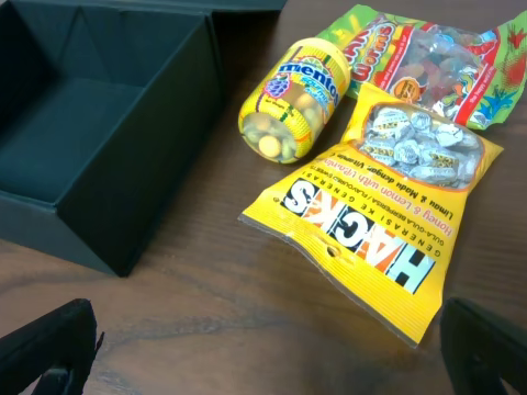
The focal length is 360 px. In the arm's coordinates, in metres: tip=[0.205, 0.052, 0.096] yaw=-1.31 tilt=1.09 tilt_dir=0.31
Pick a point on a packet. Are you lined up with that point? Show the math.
Packet: at (365, 209)
Going straight down, the gripper lands: below the picture
Gap right in the picture ≈ 0.049 m
Gap up in the picture ≈ 0.084 m
Picture right, in the arm's axes = (cos(yaw), sin(yaw)) = (cos(-1.31), sin(-1.31)) = (0.258, -0.966)
Picture up, in the arm's axes = (-sin(yaw), cos(yaw)) = (0.966, 0.258)
Move = gap right · picture right + gap up · picture up = 0.049 · (0.258, -0.966) + 0.084 · (0.966, 0.258) = (0.094, -0.026) m
Target = tip + move = (0.205, 0.052) + (0.094, -0.026) = (0.299, 0.026) m
Distance to move = √(0.094² + (-0.026)²) = 0.098 m
Lined up (within 0.02 m)? 0.098 ≥ 0.02, so no
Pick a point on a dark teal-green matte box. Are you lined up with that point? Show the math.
Dark teal-green matte box: at (69, 92)
Going straight down, the gripper lands: below the picture
Gap right in the picture ≈ -0.203 m
Gap up in the picture ≈ 0.264 m
Picture right, in the arm's axes = (cos(yaw), sin(yaw)) = (cos(-1.31), sin(-1.31)) = (0.258, -0.966)
Picture up, in the arm's axes = (-sin(yaw), cos(yaw)) = (0.966, 0.258)
Move = gap right · picture right + gap up · picture up = -0.203 · (0.258, -0.966) + 0.264 · (0.966, 0.258) = (0.203, 0.264) m
Target = tip + move = (0.205, 0.052) + (0.203, 0.264) = (0.408, 0.316) m
Distance to move = √(0.203² + 0.264²) = 0.333 m
Lined up (within 0.02 m)? 0.333 ≥ 0.02, so no
